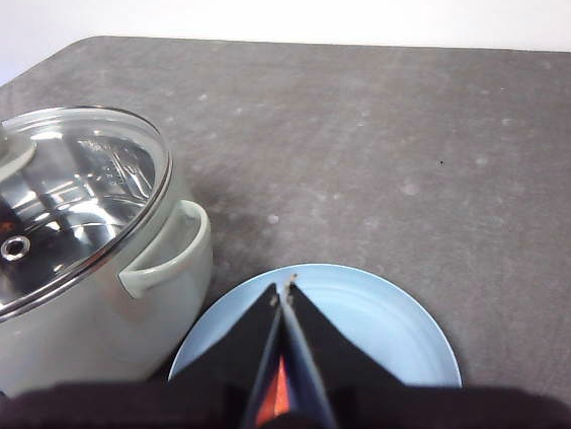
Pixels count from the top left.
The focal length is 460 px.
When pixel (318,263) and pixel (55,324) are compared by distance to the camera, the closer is pixel (55,324).
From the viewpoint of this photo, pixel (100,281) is 27.2cm away.
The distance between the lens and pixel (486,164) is 48.3cm.
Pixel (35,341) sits 26.3cm from the camera.
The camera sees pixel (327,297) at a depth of 38.0cm.
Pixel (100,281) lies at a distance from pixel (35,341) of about 4.7cm.
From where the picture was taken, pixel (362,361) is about 8.8cm away.
